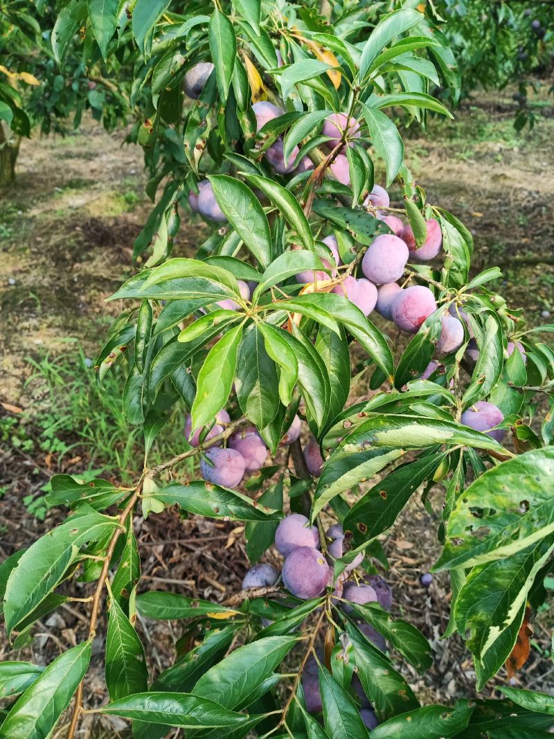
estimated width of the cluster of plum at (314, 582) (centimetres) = 10.6
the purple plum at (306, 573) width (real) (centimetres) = 4.4
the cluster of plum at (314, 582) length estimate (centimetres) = 20.0
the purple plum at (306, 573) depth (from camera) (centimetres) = 69.4
